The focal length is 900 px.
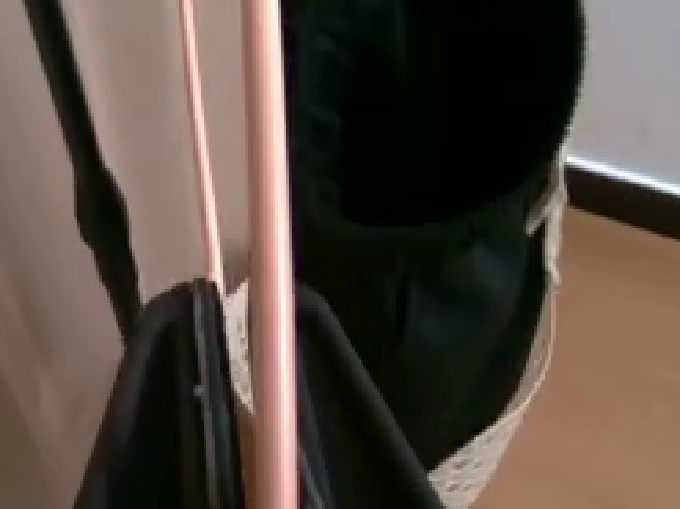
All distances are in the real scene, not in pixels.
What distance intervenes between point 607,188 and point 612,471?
21.40 inches

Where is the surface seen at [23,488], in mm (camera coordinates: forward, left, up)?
(1058, 392, -290)

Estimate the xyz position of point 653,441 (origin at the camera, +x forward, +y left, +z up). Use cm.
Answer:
(139.8, -44.8, -27.6)

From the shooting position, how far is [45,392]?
111.4 centimetres

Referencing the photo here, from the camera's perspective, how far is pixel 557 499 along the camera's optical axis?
132.8 centimetres

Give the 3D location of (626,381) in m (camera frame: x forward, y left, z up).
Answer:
(1.476, -0.429, -0.198)

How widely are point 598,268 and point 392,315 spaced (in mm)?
1296

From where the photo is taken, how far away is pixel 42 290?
1031 mm

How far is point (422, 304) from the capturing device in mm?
412

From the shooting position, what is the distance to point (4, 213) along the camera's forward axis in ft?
3.037

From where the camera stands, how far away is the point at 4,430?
96.5 cm

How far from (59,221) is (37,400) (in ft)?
0.785

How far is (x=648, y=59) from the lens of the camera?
151.9 centimetres

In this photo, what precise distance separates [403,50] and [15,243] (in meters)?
0.676

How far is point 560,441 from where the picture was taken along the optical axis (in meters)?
1.396

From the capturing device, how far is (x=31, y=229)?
962 mm
